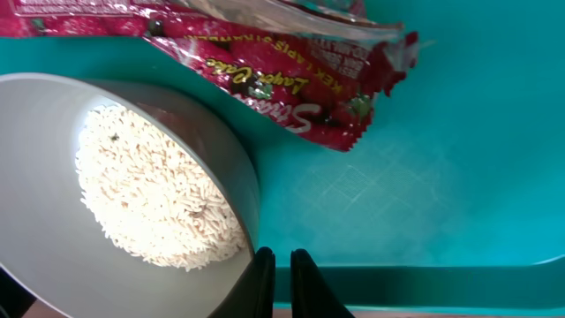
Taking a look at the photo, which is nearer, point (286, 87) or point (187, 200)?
point (286, 87)

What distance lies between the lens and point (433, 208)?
0.405 ft

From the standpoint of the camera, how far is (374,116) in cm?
11.1

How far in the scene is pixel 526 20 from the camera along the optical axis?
0.291ft

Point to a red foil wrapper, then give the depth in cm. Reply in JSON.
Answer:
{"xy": [291, 97], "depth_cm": 9.9}

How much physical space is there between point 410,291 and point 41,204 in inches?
7.07

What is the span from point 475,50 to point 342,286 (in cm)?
11.7

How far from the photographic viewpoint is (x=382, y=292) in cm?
13.8

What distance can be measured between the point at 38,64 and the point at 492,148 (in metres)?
0.198

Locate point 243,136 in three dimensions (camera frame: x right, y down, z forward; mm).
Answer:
(-18, -10, 125)

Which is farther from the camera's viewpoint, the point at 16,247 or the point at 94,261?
the point at 94,261

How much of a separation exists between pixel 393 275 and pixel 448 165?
0.204ft

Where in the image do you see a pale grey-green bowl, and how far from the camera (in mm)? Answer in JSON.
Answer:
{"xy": [40, 185], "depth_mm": 132}

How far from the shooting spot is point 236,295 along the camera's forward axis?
62 mm

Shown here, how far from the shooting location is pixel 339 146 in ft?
0.333

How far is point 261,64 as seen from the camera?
0.097 metres

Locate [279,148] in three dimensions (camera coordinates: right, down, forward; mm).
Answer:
(-2, -5, 125)

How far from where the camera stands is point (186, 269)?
15.2 centimetres

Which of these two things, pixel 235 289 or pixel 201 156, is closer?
pixel 235 289
